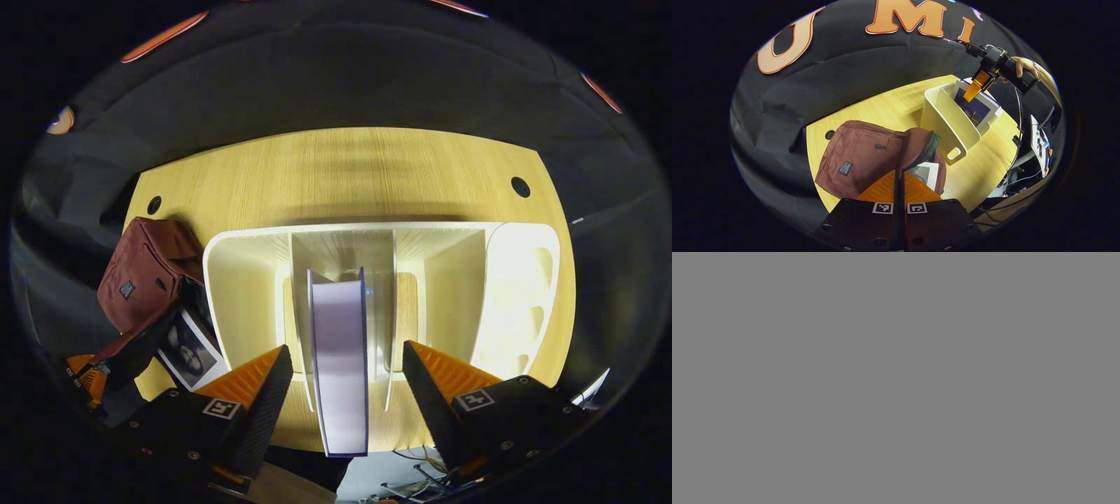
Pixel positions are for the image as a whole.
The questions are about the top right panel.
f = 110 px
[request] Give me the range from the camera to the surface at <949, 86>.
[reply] 0.369 metres
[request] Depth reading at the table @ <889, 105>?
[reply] 0.581 metres
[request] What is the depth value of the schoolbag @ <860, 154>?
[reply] 0.330 metres
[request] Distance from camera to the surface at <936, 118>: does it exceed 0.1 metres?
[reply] yes
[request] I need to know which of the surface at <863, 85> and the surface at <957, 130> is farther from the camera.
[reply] the surface at <863, 85>
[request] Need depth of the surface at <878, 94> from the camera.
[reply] 0.628 metres
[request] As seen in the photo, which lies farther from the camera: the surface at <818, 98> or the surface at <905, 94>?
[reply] the surface at <905, 94>
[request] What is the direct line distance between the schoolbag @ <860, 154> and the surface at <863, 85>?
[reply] 0.358 metres
